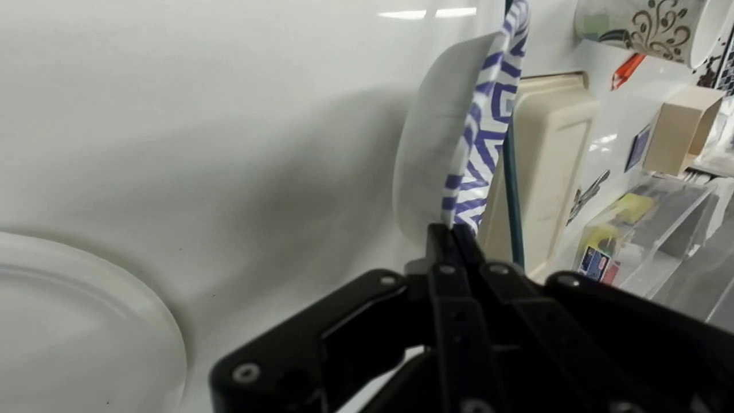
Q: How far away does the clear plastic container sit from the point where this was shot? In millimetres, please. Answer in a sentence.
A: Looking through the camera, the clear plastic container is about 810 mm away.
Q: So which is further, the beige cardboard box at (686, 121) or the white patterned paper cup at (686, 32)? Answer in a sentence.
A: Comparing the beige cardboard box at (686, 121) with the white patterned paper cup at (686, 32), the object at greater depth is the beige cardboard box.
